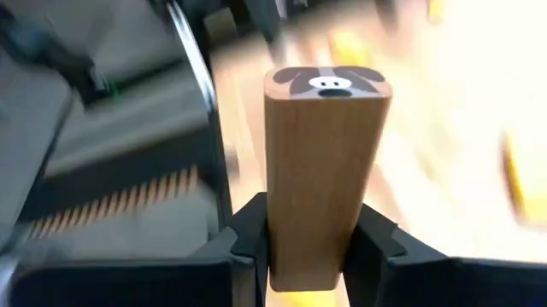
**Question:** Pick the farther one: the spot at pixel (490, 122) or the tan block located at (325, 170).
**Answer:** The spot at pixel (490, 122).

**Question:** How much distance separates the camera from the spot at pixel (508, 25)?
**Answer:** 39.7 cm.

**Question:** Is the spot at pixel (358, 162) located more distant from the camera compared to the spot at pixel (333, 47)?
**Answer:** No.

